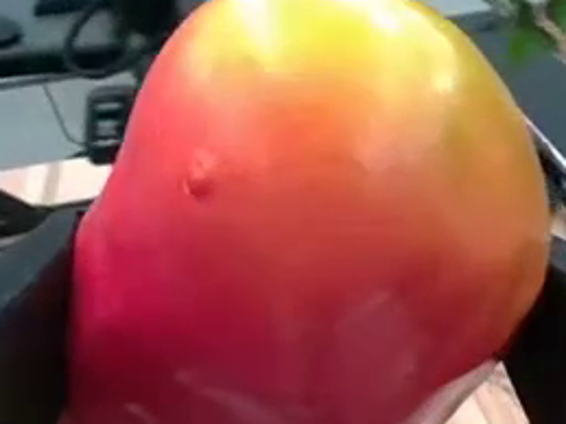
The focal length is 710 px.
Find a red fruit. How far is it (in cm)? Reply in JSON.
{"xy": [313, 232], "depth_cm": 7.6}
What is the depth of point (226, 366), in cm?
8.0
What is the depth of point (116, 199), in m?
0.087
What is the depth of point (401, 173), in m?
0.078
